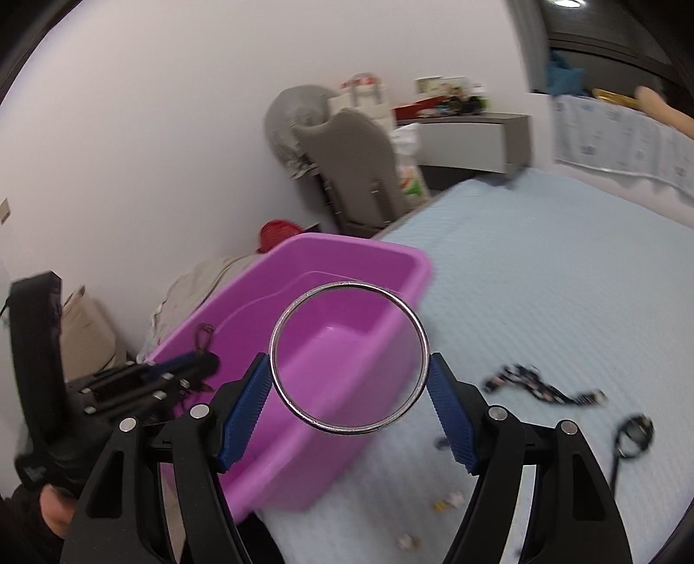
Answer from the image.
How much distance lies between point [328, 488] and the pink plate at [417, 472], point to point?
Not in this picture
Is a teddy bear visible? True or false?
False
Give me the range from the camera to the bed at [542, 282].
0.435 meters
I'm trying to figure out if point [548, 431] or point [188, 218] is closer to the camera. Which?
Point [548, 431]
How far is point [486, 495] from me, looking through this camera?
0.042 meters
